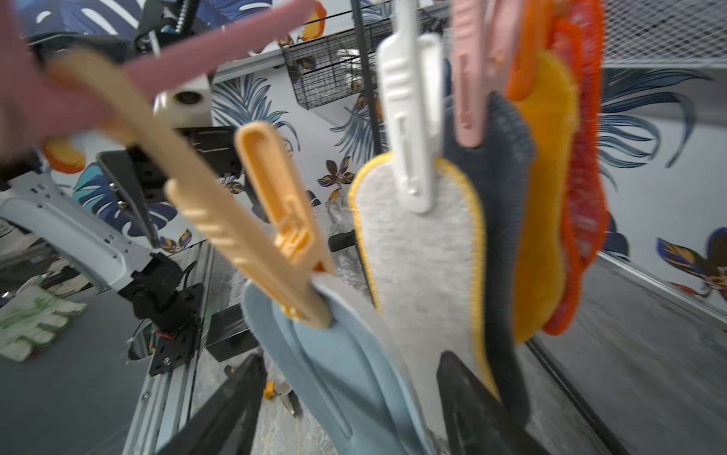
What left-right and up-down translation of the end effector aligns it with the beige insole at (x=425, y=256), leaving depth alone?
(1) right 3 centimeters, then down 3 centimeters (2) left 3 centimeters, then down 3 centimeters (3) left 3 centimeters, then up 3 centimeters (4) right 3 centimeters, then up 3 centimeters
Answer: 4
How much does the wrist need to advance for the fingertips to be even with the beige insole at (x=425, y=256)? Give it in cm. Roughly is fine.
Answer: 3 centimeters.
